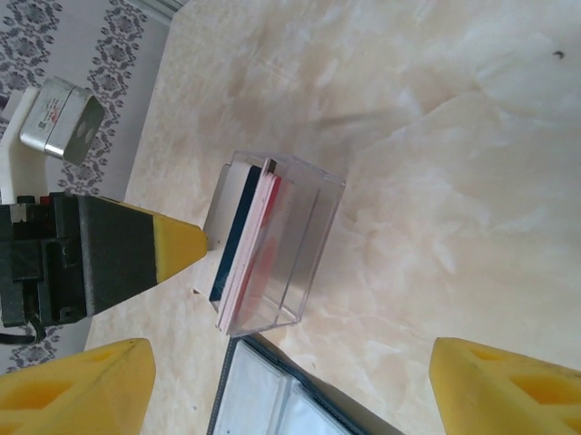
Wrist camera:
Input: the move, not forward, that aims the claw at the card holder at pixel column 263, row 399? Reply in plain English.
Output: 1.8 cm to the left and 14.0 cm down in the end effector's frame.
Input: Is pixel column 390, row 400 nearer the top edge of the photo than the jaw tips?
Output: No.
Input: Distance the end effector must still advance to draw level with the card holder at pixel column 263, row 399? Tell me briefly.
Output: The card holder at pixel column 263, row 399: 9.5 cm.
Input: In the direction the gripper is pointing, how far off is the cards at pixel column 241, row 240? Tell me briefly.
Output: The cards at pixel column 241, row 240 are 9.4 cm ahead.
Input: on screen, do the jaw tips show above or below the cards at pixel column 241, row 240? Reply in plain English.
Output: The jaw tips appear below the cards at pixel column 241, row 240 in the photo.
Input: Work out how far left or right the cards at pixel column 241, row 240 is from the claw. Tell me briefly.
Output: Just about 2.5 cm to the left.
